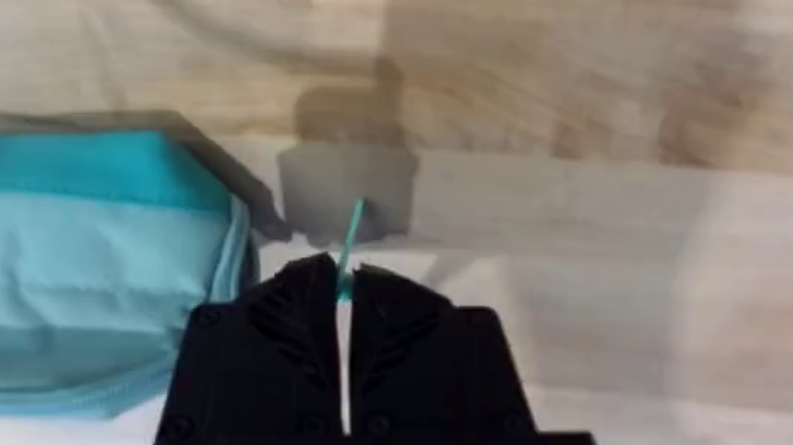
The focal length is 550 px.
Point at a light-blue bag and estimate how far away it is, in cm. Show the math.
Pixel: (51, 243)
Opposite edges: (52, 134), (52, 414)
Size in pixels = 414 - 134 = 280 px
Real size ~ 9.2 cm
Distance = focal length * real size / size in pixels = 550 * 9.2 / 280 = 18.1 cm
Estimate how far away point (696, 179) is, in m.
0.183
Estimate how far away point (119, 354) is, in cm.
17.4
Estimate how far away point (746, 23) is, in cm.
14.9
